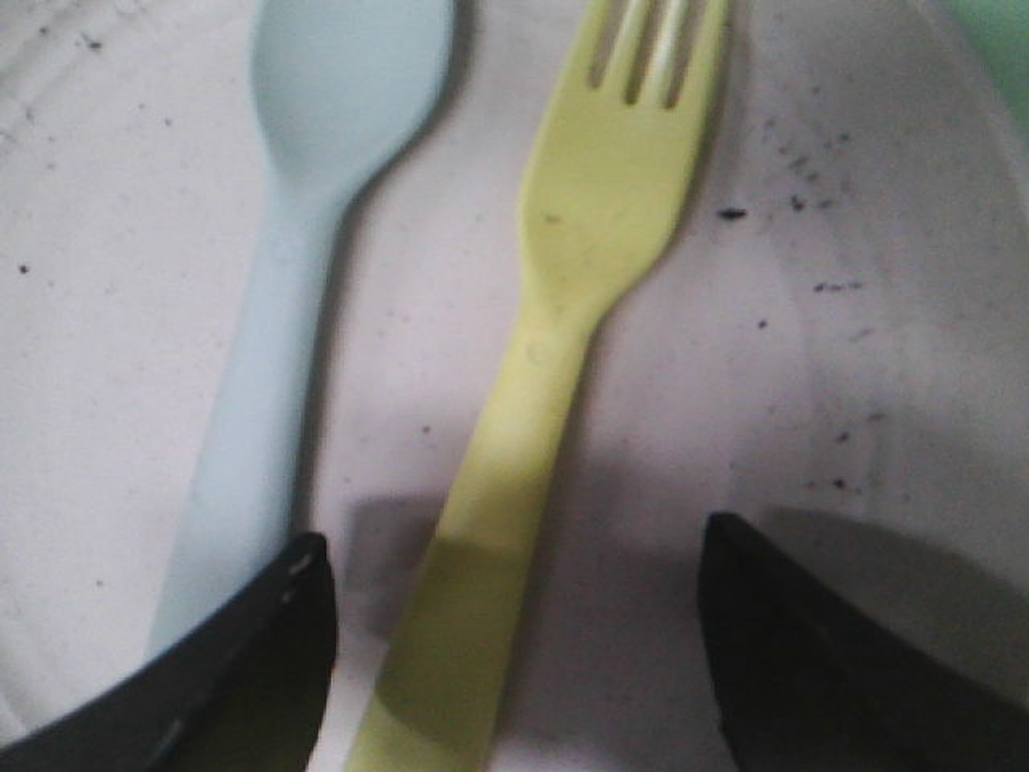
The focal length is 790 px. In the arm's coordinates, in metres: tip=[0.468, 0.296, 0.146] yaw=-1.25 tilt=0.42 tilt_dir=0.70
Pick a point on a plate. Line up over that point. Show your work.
Plate: at (812, 373)
Going straight down, the gripper lands at: (531, 581)
Gap right in the image ≈ 0.043 m
Gap up in the image ≈ 0.030 m
Image right, in the arm's axes = (cos(yaw), sin(yaw)) = (cos(-1.25), sin(-1.25)) = (0.315, -0.949)
Image up, in the arm's axes = (-sin(yaw), cos(yaw)) = (0.949, 0.315)
Move = gap right × image right + gap up × image up = 0.043 × (0.315, -0.949) + 0.030 × (0.949, 0.315) = (0.042, -0.031) m
Goal = tip + move = (0.468, 0.296) + (0.042, -0.031) = (0.510, 0.265) m
Distance to move = √(0.042² + (-0.031)²) = 0.052 m
Lined up already (within 0.02 m)? 0.052 ≥ 0.02, so no
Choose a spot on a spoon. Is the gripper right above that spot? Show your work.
Spoon: at (348, 73)
Going straight down, the gripper lands at: (531, 581)
Gap right in the image ≈ -0.026 m
Gap up in the image ≈ 0.078 m
Image right, in the arm's axes = (cos(yaw), sin(yaw)) = (cos(-1.25), sin(-1.25)) = (0.315, -0.949)
Image up, in the arm's axes = (-sin(yaw), cos(yaw)) = (0.949, 0.315)
Move = gap right × image right + gap up × image up = -0.026 × (0.315, -0.949) + 0.078 × (0.949, 0.315) = (0.066, 0.049) m
Goal = tip + move = (0.468, 0.296) + (0.066, 0.049) = (0.534, 0.345) m
Distance to move = √(0.066² + 0.049²) = 0.082 m
Lined up (within 0.02 m)? 0.082 ≥ 0.02, so no
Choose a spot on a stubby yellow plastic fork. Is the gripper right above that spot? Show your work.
Stubby yellow plastic fork: at (619, 140)
Going straight down, the gripper lands at: (531, 581)
Gap right in the image ≈ 0.015 m
Gap up in the image ≈ 0.065 m
Image right, in the arm's axes = (cos(yaw), sin(yaw)) = (cos(-1.25), sin(-1.25)) = (0.315, -0.949)
Image up, in the arm's axes = (-sin(yaw), cos(yaw)) = (0.949, 0.315)
Move = gap right × image right + gap up × image up = 0.015 × (0.315, -0.949) + 0.065 × (0.949, 0.315) = (0.066, 0.006) m
Goal = tip + move = (0.468, 0.296) + (0.066, 0.006) = (0.534, 0.302) m
Distance to move = √(0.066² + 0.006²) = 0.066 m
Lined up (within 0.02 m)? 0.066 ≥ 0.02, so no
